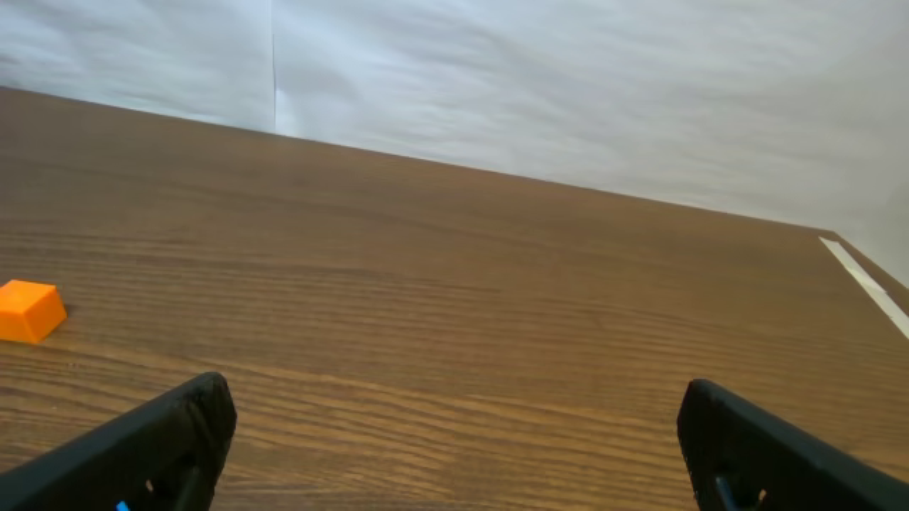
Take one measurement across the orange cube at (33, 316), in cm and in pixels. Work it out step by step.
Actual size ≈ 3.7 cm
Edges: (33, 283), (33, 342)
Size in pixels = 342 − 283 = 59 px
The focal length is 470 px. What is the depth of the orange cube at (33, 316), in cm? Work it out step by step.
Distance = focal length × actual size / size in pixels = 470 × 3.7 / 59 = 29.5 cm
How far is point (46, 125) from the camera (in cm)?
51.5
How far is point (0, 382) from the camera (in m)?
0.257
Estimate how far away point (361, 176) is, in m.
0.545
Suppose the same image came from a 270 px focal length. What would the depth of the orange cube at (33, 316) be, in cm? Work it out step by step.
Distance = focal length × actual size / size in pixels = 270 × 3.7 / 59 = 16.9 cm
